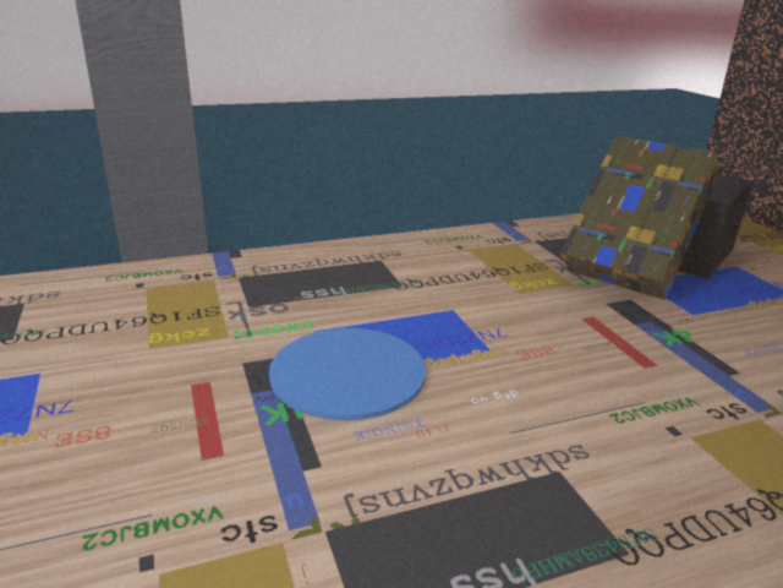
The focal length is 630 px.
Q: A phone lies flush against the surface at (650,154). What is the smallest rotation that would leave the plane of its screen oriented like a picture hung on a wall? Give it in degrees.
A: approximately 44°
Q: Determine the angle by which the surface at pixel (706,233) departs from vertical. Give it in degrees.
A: approximately 0°
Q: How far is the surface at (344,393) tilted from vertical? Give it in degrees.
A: approximately 90°
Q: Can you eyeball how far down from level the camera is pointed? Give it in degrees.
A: approximately 27°
